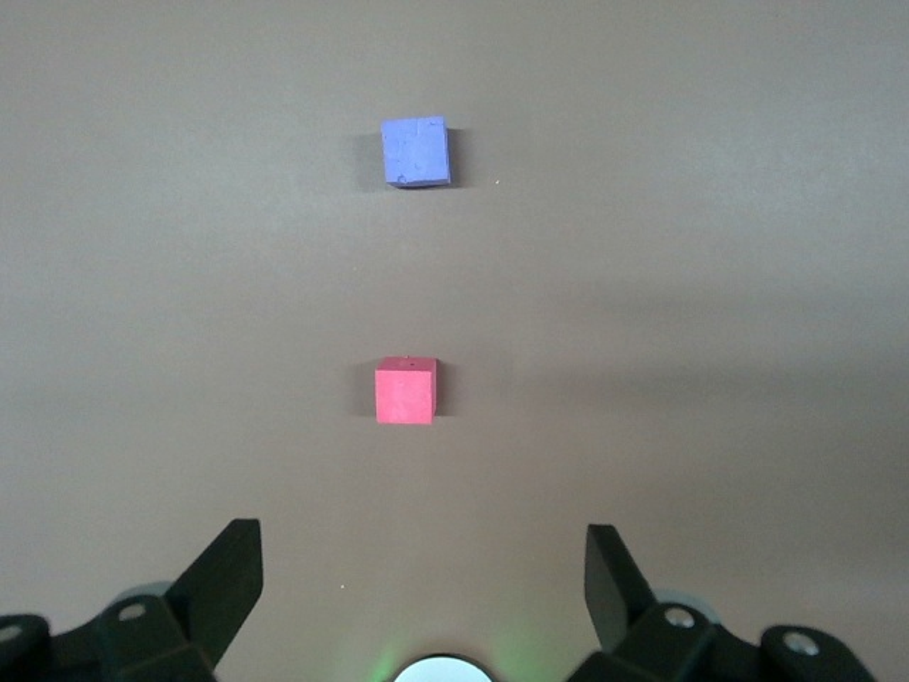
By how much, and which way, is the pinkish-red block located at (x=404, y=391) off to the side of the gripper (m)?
0.049 m to the left.
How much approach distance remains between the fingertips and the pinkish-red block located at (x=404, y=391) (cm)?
42.0 cm or so.
